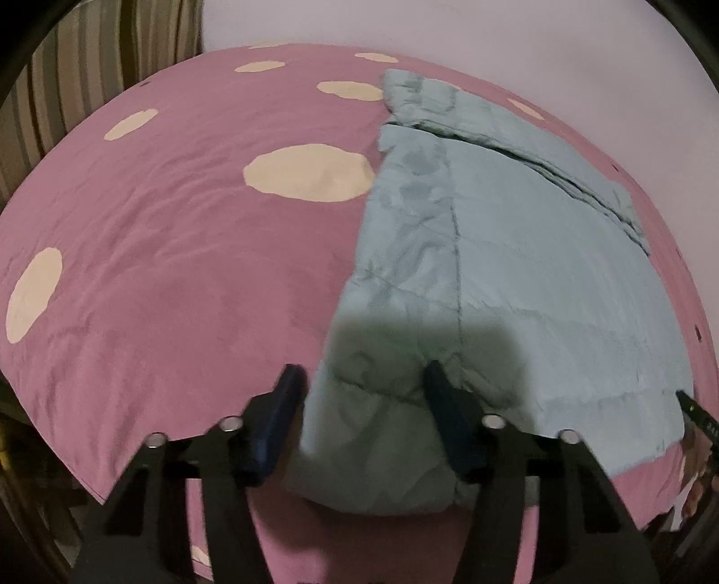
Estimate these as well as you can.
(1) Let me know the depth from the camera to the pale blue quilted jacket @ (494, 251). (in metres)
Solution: 0.156 m.
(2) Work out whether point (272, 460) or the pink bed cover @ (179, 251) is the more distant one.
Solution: The pink bed cover @ (179, 251).
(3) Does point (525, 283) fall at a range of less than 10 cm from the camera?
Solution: No.
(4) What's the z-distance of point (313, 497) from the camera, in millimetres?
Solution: 90 mm.
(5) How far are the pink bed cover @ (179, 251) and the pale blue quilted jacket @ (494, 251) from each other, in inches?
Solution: 7.9 in.
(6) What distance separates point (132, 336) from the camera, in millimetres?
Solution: 117 mm.
